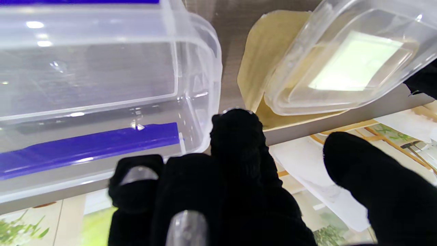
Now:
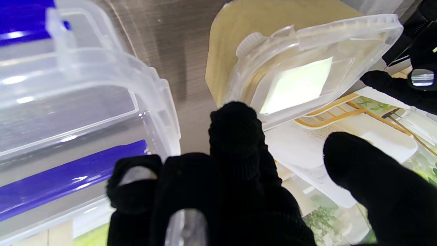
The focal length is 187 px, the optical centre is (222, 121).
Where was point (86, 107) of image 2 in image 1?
[136, 82]
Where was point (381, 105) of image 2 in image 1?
[401, 135]
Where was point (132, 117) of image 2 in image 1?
[170, 100]
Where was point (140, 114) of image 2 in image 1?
[178, 98]
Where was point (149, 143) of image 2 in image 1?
[181, 126]
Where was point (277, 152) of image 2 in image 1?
[291, 165]
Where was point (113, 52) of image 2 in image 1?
[200, 20]
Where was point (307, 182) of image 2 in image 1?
[318, 199]
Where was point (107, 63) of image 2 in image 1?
[195, 27]
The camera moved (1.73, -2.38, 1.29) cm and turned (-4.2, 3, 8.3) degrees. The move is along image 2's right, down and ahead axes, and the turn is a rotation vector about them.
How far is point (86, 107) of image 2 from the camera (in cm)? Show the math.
Same point in image 1: (136, 82)
Lens distortion: small
Without the rotation = (136, 82) rotated by (4.2, -3, -8.3) degrees = (116, 80)
Shift in x = 116 - 86 = 30 px
Pixels from centre = 116 - 222 = -106 px
Depth = (focal length * move right - pixels from centre * move ahead) / shift = (187 * 1.73 - (-106) * 1.29) / 30 = (323.51 - (-136.74)) / 30 = 460.25 / 30 = 15.3 cm
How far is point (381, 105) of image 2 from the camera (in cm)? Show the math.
Same point in image 1: (401, 135)
Lens distortion: small
Without the rotation = (401, 135) rotated by (4.2, -3, -8.3) degrees = (383, 97)
Shift in y = 97 - 105 = -8 px, too small to triangulate
Depth: about 53.4 cm
